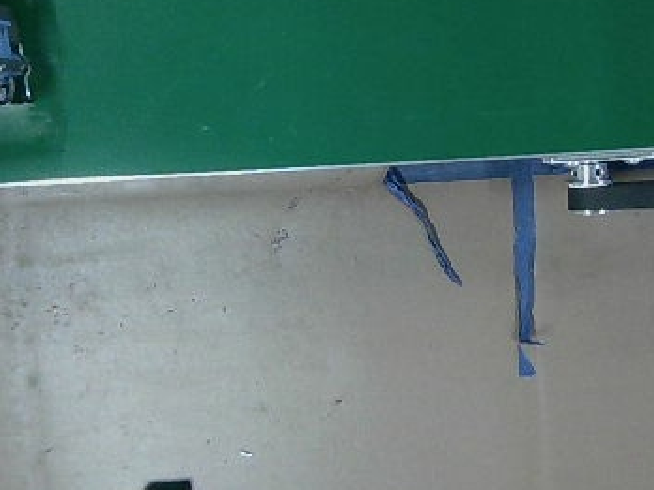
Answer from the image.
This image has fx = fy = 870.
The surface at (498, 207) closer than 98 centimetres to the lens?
yes
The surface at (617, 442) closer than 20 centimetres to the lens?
no
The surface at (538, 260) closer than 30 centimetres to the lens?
no
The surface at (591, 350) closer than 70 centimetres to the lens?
yes
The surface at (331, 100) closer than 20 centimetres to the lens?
no
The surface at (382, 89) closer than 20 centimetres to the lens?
no
